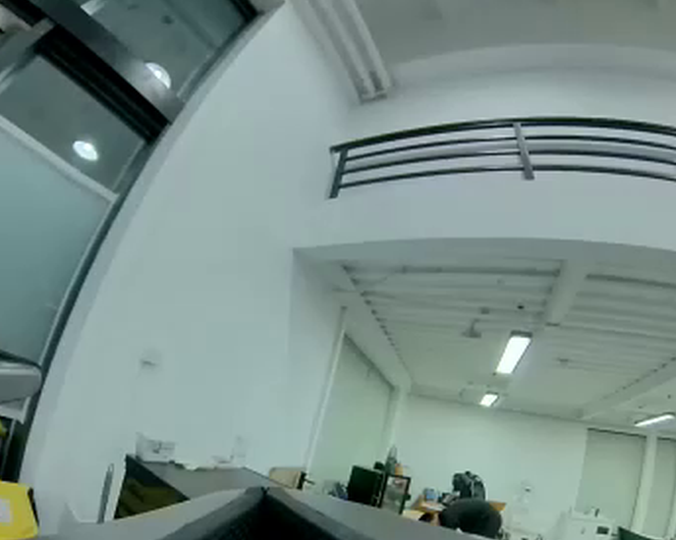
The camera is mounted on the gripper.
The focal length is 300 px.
Calculate the distance from the surface at (395,409) to the surface at (118,238). I need it in cm. Number only.
Answer:
574.9
Which has the larger distance to the camera, the surface at (118,238) or the surface at (77,328)?
Answer:
surface at (118,238)
Give me the range from the camera to the surface at (395,409). I need it in cm. Number only.
Answer:
554.7
Camera-to-surface at (291,472) range (cm)? Number only.
Answer:
214.8
What depth would a depth sensor at the camera report for the surface at (217,468) (cm)? Number only.
Answer:
94.3
quick q: the surface at (130,385) farther from cam than the surface at (274,171)? Return a boolean.
Answer:
False
How far is it from the surface at (274,171) over to the surface at (77,328) (cm)? Number only.
Answer:
168.1
